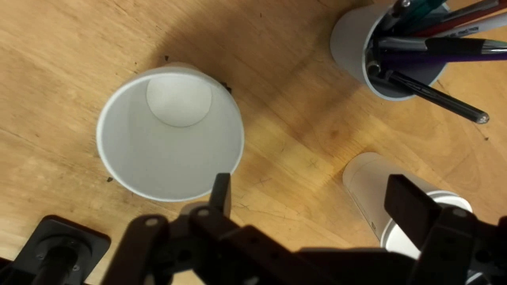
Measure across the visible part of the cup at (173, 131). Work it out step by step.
Physical size ≈ 9.0 cm
Edges: (117, 181), (224, 87)
Apparent size = √((224 − 117)² + (181 − 87)²) = 142 px
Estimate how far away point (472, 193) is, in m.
0.433
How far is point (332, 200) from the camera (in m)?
0.384
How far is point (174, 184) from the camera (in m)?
0.209
